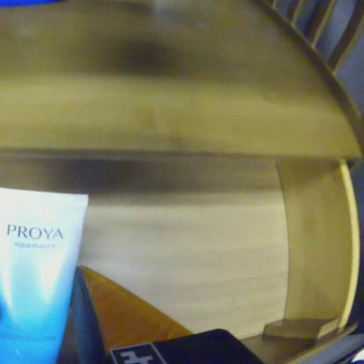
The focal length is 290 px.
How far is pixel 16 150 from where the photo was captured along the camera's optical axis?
0.153 meters

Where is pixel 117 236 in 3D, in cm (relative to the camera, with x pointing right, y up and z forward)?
(-5.9, -5.9, 26.8)

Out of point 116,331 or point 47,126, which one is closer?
point 116,331

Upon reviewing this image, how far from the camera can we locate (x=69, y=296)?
0.411 feet

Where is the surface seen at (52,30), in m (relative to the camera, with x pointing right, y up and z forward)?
(-0.101, 0.158, 0.209)

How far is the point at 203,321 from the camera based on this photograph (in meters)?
0.262

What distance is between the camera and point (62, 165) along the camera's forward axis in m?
0.279

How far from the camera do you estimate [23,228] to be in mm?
113

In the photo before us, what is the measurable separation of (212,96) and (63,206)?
151mm

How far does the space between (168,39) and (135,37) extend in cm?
3.2

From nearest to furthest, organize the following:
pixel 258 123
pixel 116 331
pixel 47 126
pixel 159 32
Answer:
1. pixel 116 331
2. pixel 47 126
3. pixel 258 123
4. pixel 159 32

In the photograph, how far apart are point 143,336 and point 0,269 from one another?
7.5cm

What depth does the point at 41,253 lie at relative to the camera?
116 mm

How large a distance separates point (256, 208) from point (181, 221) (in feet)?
0.324

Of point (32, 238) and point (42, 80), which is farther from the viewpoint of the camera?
point (42, 80)

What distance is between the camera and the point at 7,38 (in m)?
0.190

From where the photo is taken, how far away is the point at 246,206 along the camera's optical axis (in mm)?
329

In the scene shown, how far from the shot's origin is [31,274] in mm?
113

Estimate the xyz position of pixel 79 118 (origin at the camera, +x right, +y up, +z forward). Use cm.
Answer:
(-6.3, 4.6, 17.2)

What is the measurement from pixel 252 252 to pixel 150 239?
120mm

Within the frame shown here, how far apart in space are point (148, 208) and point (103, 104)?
0.140 meters

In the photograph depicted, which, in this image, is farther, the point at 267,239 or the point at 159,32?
the point at 267,239

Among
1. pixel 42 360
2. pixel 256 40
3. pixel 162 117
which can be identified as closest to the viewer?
pixel 42 360
